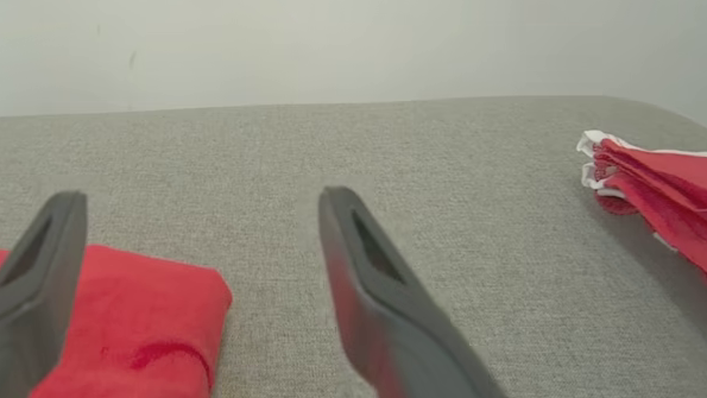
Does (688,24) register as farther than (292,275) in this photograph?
Yes

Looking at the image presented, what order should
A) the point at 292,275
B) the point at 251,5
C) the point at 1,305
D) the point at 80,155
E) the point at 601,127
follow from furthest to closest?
the point at 251,5 > the point at 601,127 > the point at 80,155 > the point at 292,275 > the point at 1,305

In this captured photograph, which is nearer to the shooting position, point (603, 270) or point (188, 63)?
point (603, 270)

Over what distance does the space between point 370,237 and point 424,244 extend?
22.0cm

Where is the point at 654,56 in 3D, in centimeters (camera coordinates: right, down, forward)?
(31.8, -15.5, 70.6)

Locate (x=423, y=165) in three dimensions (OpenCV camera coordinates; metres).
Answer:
(0.043, -0.022, 0.395)

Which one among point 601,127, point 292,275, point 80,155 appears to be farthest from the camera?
point 601,127

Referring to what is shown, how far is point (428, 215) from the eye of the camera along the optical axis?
1.124 feet

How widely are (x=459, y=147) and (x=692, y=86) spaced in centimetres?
43.7

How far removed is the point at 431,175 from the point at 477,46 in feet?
1.093

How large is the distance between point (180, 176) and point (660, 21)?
56.3 centimetres

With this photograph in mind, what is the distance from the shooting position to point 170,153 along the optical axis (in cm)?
38.9

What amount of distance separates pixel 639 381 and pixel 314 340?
0.128 meters

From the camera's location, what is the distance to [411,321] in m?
0.085

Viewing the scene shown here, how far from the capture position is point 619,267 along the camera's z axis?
0.317 metres

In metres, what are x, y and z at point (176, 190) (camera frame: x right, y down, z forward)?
(-0.108, -0.005, 0.346)

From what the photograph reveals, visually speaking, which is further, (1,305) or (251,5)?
(251,5)

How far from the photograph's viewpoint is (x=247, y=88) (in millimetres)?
652

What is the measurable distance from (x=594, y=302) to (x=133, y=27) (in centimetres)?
51.6

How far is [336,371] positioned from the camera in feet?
0.800

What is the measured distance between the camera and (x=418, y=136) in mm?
440

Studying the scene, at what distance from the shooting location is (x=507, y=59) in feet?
2.242

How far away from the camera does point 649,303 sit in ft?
0.971
